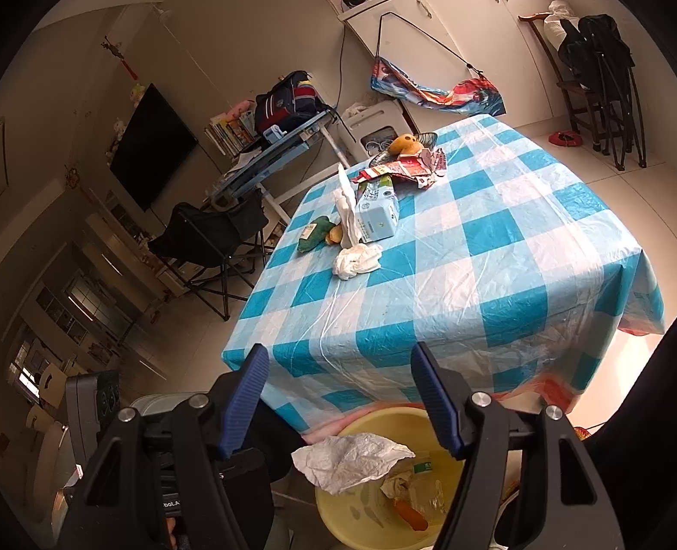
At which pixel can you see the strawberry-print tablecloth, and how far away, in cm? not in the image
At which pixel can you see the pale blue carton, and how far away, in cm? (377, 213), 30.0 cm
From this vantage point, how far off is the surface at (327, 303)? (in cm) around 29.1 cm
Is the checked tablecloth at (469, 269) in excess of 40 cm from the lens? no
